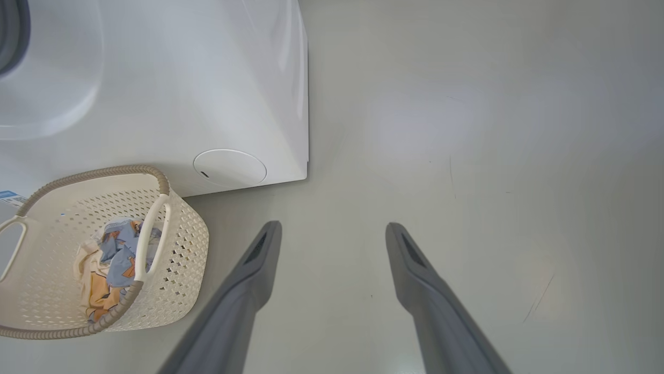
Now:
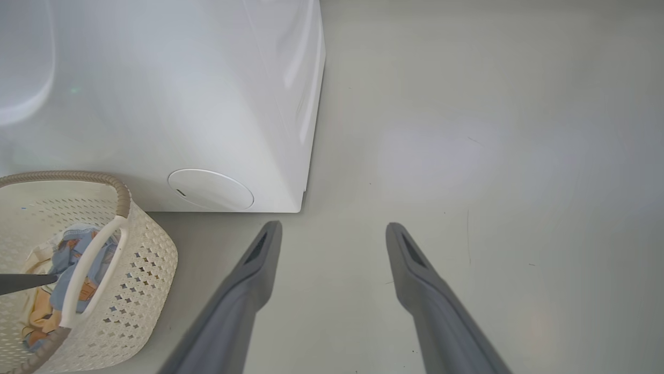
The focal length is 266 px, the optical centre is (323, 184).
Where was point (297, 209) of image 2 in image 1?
[304, 176]
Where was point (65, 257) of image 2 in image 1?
[112, 245]
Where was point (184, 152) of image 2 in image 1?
[207, 136]
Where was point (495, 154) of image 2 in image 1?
[469, 107]
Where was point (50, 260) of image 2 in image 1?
[99, 251]
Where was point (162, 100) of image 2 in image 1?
[189, 93]
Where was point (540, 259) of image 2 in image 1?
[512, 188]
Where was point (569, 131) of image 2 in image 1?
[533, 78]
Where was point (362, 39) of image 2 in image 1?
[340, 21]
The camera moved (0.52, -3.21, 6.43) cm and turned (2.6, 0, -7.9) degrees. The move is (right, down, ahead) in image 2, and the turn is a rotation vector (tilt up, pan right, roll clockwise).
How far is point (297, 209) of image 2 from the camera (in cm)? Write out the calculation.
Match in image 1: (304, 176)
Lens distortion: small
Corrected for the turn = (304, 176) rotated by (-2.6, 0, 7.9) degrees = (304, 186)
Disparity in y = 186 - 209 = -23 px
Pixels from centre = 186 - 184 = 2 px
Depth = (focal length * move down - pixels from centre * move ahead) / disparity = (266 * (-3.21) - 2 * 6.43) / (-23) = (-853.86 - 12.86) / (-23) = -866.72 / (-23) = 37.7 cm
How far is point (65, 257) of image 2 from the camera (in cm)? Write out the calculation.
Match in image 1: (112, 245)
Lens distortion: too large to triangulate
Estimated depth ~ 36.9 cm
